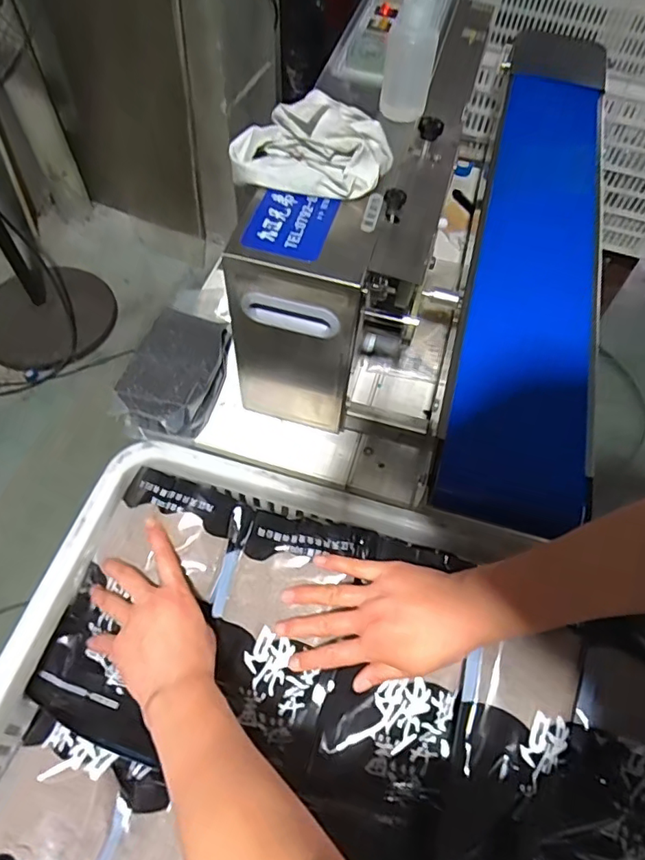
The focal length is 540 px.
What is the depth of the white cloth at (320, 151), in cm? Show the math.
Opposite edges: (232, 141), (392, 166)
True span ~ 15.7 cm
Span in pixels = sqrt((392 - 232)**2 + (166 - 141)**2) = 162 px
Distance = focal length * true span / span in pixels = 540 * 15.7 / 162 = 52.3 cm
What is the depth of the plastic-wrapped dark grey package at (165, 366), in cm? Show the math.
Opposite edges: (200, 317), (147, 435)
True span ~ 16.6 cm
Span in pixels = sqrt((200 - 147)**2 + (435 - 317)**2) = 129 px
Distance = focal length * true span / span in pixels = 540 * 16.6 / 129 = 69.5 cm
